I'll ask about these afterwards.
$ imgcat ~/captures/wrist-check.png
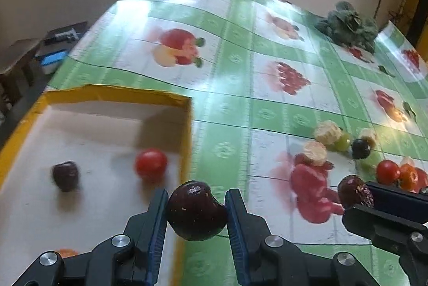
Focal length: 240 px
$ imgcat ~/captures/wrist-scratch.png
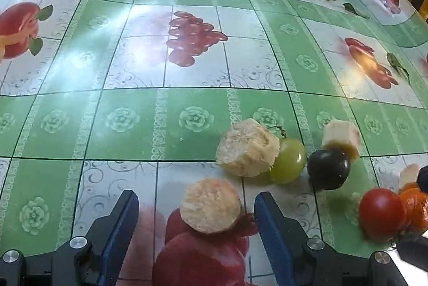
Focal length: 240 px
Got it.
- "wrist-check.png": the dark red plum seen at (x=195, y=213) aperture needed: 25mm
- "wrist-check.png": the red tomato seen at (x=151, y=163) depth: 216mm
